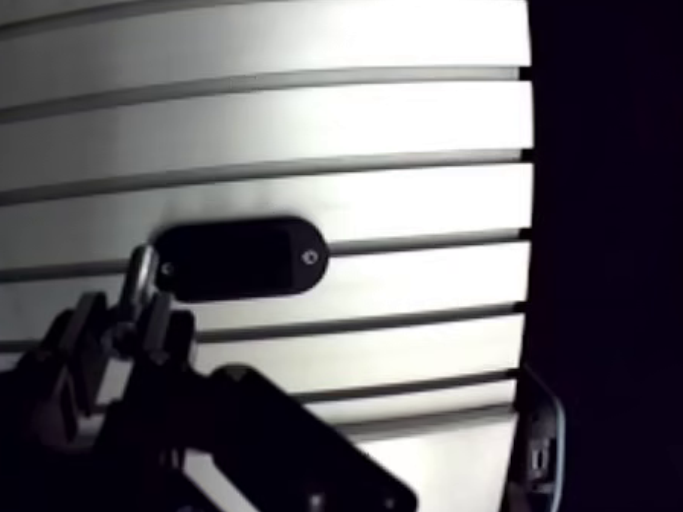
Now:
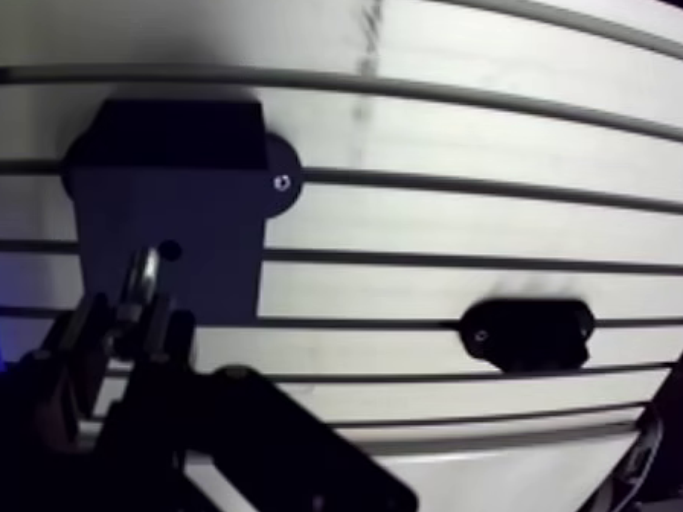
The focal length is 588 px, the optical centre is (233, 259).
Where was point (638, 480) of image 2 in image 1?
[554, 488]
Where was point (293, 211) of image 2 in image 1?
out of view
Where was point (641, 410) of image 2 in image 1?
[512, 385]
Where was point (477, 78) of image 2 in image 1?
[59, 2]
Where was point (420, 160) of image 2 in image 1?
[33, 88]
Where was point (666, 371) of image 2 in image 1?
[518, 318]
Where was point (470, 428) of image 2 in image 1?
hidden
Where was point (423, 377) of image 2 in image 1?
hidden
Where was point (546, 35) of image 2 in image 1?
out of view
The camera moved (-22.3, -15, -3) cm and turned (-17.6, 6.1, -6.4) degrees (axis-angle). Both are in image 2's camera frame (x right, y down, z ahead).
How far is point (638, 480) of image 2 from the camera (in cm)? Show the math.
Same point in image 1: (554, 488)
Lens distortion: too large to triangulate
Estimated depth ≈ 45.0 cm
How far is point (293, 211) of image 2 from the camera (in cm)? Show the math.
Same point in image 1: out of view, so can't triangulate
Estimated depth ≈ 30.3 cm
